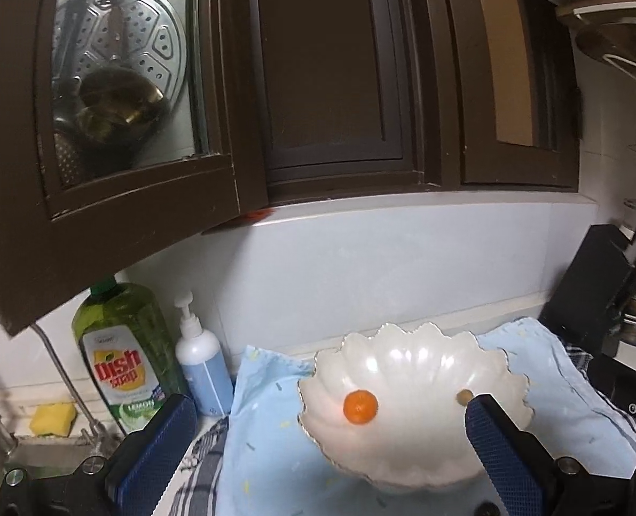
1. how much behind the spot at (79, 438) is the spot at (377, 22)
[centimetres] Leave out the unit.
11.7
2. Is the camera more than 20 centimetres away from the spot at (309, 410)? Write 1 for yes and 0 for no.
1
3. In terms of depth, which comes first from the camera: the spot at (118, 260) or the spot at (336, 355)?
spot at (118, 260)
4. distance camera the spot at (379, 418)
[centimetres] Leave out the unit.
37.8
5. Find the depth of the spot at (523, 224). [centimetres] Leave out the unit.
49.2
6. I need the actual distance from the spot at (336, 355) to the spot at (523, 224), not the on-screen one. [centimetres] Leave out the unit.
39.3
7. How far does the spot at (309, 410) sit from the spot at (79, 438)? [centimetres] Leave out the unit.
39.4
